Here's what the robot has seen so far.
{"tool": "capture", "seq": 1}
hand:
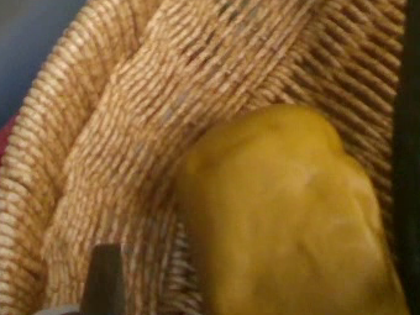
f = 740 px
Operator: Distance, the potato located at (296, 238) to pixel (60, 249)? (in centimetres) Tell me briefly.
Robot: Straight line: 6.7cm.
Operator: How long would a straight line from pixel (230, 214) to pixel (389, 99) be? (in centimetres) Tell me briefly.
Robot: I get 8.8cm.
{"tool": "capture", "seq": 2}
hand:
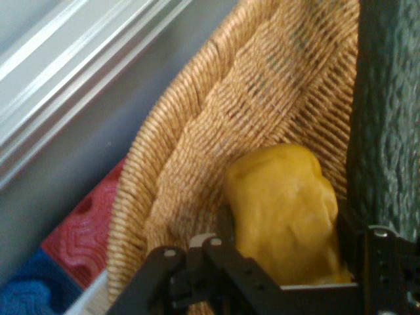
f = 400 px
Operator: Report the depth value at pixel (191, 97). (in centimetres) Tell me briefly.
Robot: About 20.0cm from the camera.
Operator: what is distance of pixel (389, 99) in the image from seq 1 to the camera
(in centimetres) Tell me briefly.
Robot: Close to 27.0cm.
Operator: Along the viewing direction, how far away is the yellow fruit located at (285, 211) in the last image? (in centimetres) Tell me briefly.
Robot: I'd say 18.9cm.
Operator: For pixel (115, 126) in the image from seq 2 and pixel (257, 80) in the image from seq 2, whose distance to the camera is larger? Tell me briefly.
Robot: My answer is pixel (115, 126) in the image from seq 2.
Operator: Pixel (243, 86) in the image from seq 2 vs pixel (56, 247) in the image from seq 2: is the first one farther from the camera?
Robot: no
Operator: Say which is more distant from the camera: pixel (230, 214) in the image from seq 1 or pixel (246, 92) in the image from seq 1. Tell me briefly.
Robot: Pixel (246, 92) in the image from seq 1 is more distant.
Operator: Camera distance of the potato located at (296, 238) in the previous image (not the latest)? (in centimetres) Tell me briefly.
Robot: Maybe 21.0cm.
